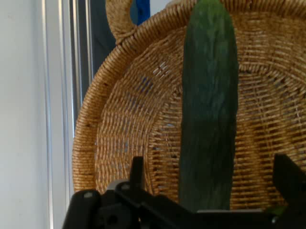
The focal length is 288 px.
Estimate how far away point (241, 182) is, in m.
0.26
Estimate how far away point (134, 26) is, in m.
0.23
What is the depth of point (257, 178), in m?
0.26
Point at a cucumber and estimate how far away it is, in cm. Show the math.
Position in the image: (208, 104)
Edges: (182, 104), (237, 106)
Size in the image = √((237 − 182)² + (106 − 104)²) = 55 px
Physical size ≈ 3.7 cm
Depth = focal length × physical size ÷ size in the image = 288 × 3.7 ÷ 55 = 19.4 cm
